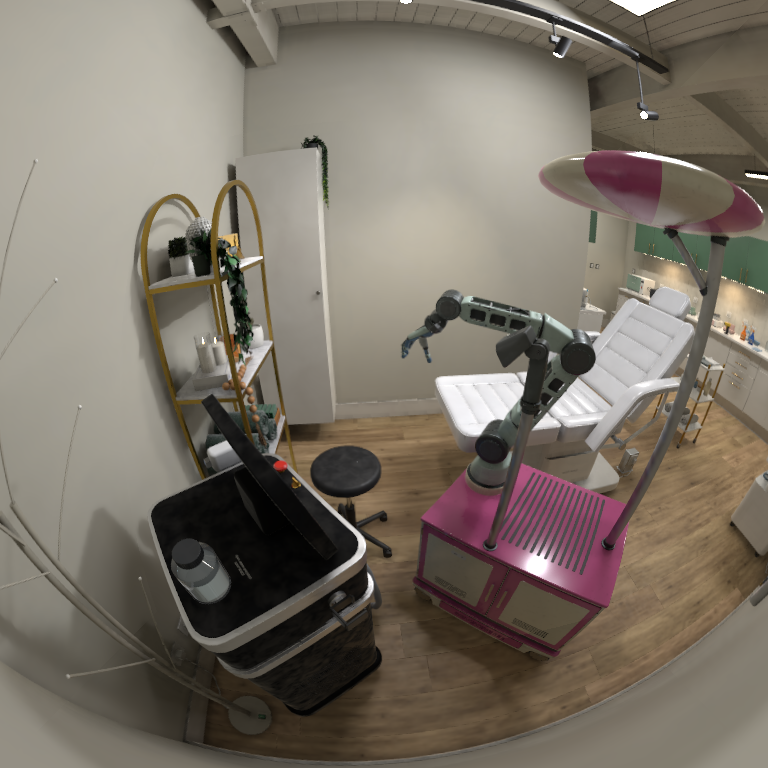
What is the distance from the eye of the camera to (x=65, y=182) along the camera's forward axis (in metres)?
0.478

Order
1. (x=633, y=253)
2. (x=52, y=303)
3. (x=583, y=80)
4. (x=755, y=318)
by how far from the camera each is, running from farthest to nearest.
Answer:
(x=633, y=253) > (x=755, y=318) > (x=583, y=80) > (x=52, y=303)

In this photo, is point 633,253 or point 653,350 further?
point 633,253

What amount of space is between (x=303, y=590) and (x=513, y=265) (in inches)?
99.92

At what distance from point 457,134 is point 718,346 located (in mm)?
3976

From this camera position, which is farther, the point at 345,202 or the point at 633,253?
the point at 633,253

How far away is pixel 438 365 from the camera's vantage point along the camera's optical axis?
107.02 inches

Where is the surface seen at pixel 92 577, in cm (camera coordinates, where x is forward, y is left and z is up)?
(55.3, 78.5, -52.1)

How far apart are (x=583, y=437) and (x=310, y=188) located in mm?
2066

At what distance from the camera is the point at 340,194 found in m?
2.055

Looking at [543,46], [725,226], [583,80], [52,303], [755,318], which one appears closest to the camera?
[725,226]

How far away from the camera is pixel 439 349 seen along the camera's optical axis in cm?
265.5

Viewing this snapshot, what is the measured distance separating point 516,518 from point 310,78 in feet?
9.347

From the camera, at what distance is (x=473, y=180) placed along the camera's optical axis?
6.772 feet

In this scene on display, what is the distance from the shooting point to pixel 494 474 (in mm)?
1184

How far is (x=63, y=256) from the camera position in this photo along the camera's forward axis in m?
0.541

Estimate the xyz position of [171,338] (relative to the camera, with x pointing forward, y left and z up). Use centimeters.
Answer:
(117.5, 86.6, 18.5)

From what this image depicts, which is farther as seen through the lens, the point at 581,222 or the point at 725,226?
the point at 581,222

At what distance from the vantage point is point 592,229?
8.200 ft

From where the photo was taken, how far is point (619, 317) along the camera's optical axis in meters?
1.878

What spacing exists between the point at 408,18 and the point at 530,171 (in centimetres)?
152.3

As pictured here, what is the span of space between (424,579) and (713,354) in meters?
4.459

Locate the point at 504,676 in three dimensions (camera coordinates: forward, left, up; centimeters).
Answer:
(98.7, -51.5, -125.1)
